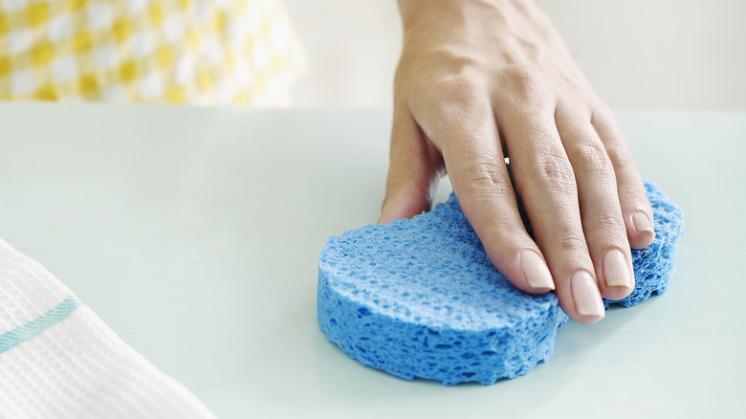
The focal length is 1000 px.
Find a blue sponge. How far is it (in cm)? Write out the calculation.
Position in the image: (452, 297)
Edges: (318, 309), (670, 275)
Span in pixels = sqrt((670 - 318)**2 + (309 - 275)**2) = 354 px
Actual span ~ 12.5 cm
Depth = focal length * actual span / span in pixels = 1000 * 12.5 / 354 = 35.3 cm
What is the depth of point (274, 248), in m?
0.420
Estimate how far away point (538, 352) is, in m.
0.352
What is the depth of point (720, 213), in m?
0.452
